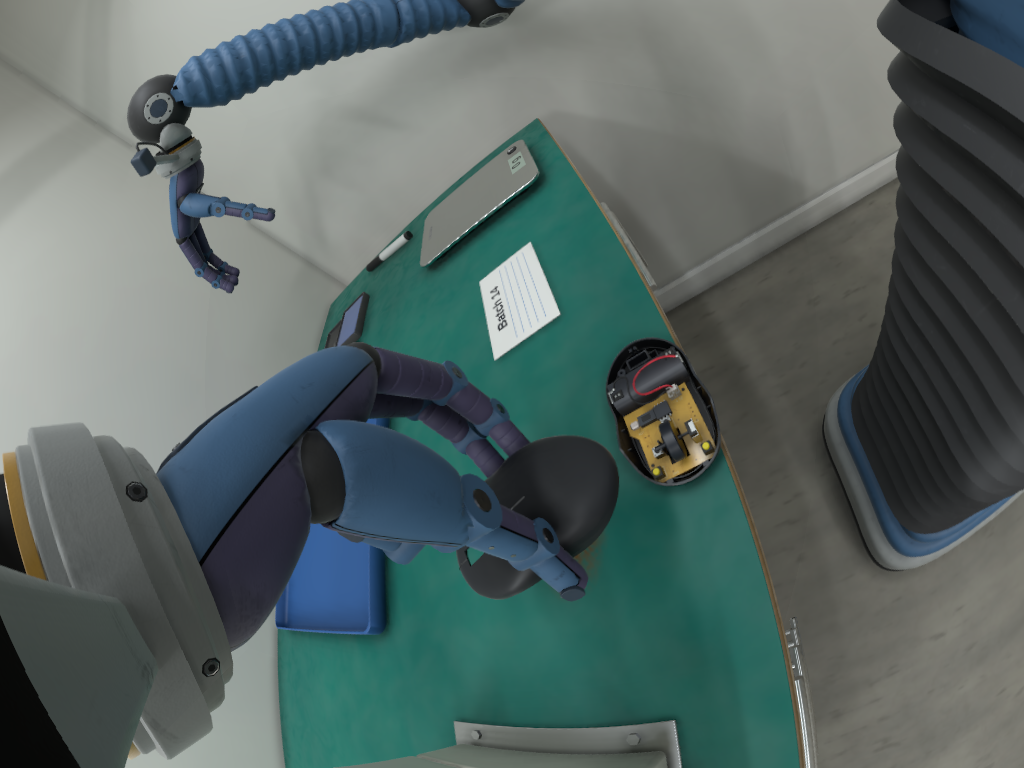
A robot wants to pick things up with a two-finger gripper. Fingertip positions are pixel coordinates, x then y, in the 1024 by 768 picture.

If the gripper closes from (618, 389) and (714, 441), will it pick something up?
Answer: No

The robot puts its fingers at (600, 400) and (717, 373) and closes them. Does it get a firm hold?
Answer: Yes

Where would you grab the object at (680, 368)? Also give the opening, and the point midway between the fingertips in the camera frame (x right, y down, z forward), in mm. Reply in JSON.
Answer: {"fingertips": [[606, 436], [721, 377]], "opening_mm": 84, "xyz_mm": [94, 15, 232]}

